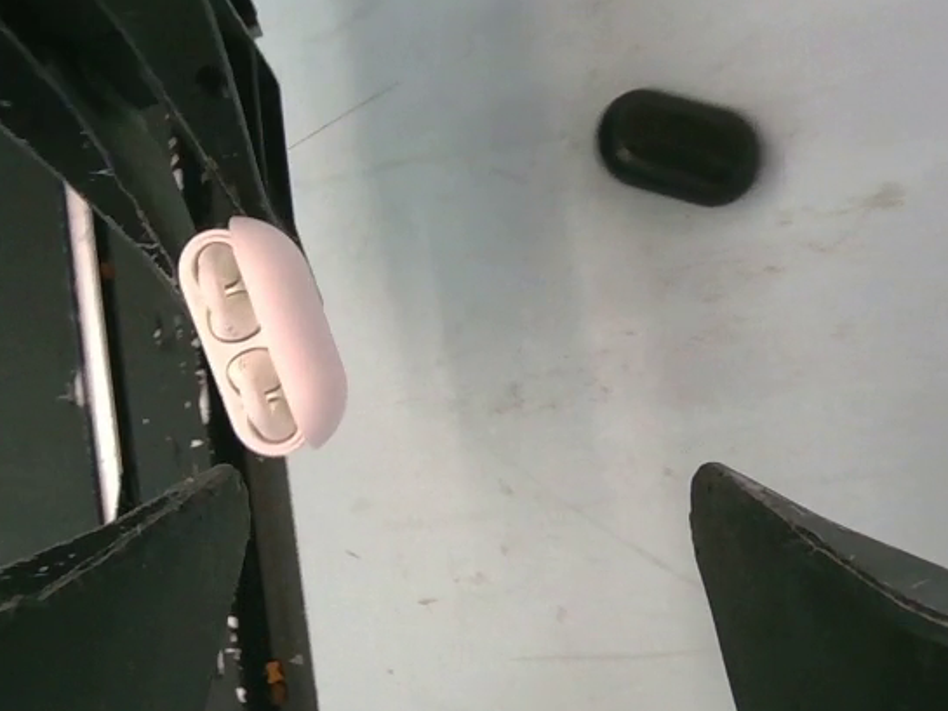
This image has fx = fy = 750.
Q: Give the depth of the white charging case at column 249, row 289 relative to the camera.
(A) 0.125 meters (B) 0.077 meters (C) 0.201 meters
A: C
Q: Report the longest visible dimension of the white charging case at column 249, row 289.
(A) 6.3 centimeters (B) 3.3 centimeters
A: A
